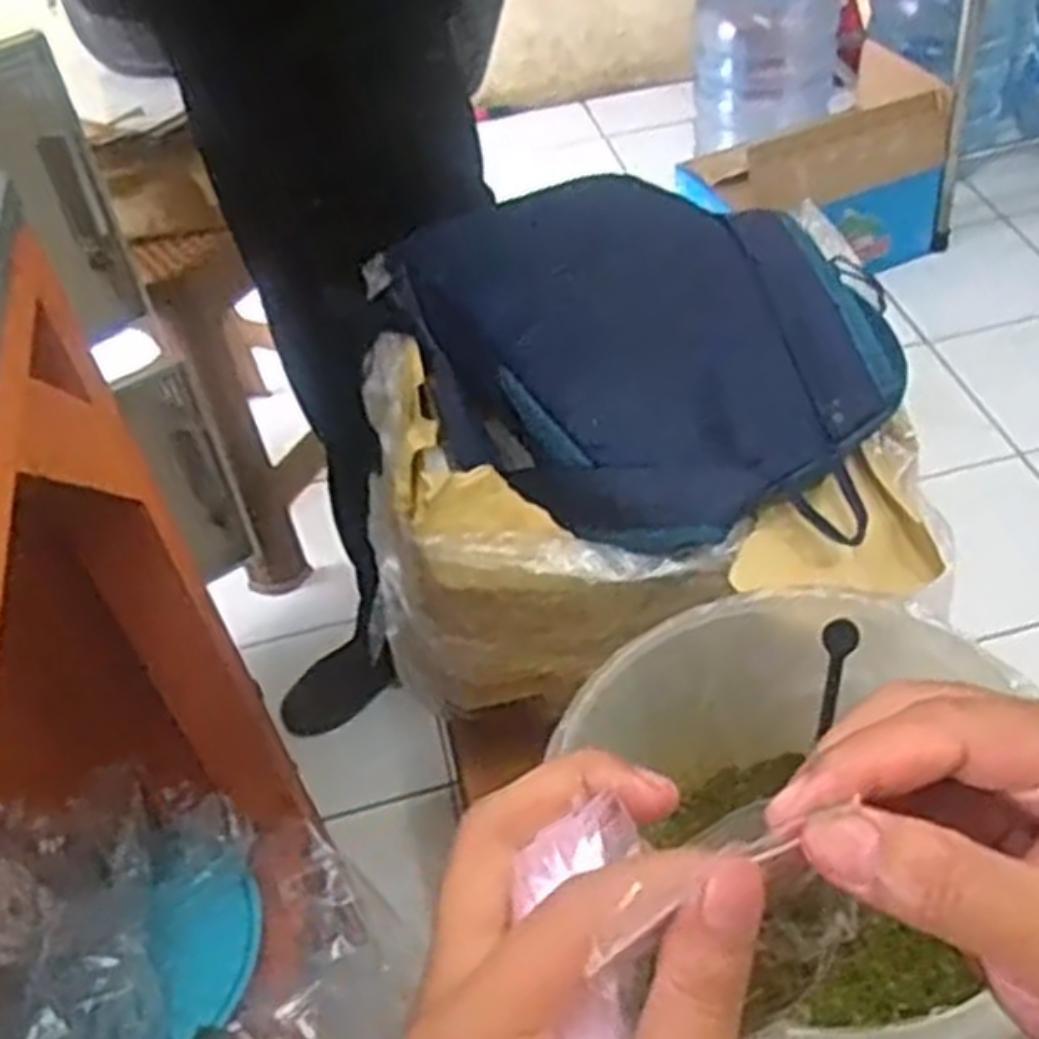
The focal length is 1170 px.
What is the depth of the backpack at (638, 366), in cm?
80.6
